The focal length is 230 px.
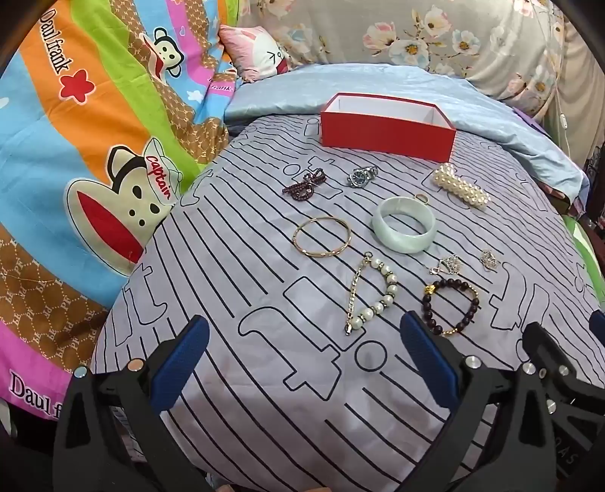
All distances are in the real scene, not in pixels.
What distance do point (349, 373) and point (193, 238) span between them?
8.85 inches

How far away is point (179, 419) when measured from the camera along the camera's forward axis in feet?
0.41

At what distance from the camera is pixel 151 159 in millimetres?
294

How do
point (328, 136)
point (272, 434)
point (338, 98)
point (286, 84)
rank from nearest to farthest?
point (272, 434) → point (328, 136) → point (338, 98) → point (286, 84)

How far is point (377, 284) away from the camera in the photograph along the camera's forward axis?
202 millimetres

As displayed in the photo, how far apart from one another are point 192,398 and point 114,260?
215 millimetres

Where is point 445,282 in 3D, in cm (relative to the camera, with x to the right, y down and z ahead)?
(13.5, 3.4, 18.7)

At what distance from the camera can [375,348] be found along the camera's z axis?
0.16 metres

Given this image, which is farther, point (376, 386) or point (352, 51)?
point (352, 51)

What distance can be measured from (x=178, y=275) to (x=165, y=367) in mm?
180

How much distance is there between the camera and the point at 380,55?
888 mm

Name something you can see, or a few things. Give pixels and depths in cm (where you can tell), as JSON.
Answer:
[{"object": "watch", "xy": [362, 176], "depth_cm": 30.2}, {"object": "gold bangle", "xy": [321, 237]}, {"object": "open red box", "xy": [387, 132], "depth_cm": 32.8}, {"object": "pearl chain bracelet", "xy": [372, 293]}, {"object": "dark bead bracelet", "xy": [452, 306]}, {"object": "cartoon-print quilt", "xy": [75, 151]}]

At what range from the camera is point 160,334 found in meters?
0.18

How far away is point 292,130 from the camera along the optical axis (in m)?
0.45

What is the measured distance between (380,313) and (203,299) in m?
0.16

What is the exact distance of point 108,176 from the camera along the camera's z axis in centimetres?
21.4

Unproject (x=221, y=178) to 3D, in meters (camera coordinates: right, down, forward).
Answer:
(-0.126, -0.105, 0.338)

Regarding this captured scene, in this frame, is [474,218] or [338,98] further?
[338,98]
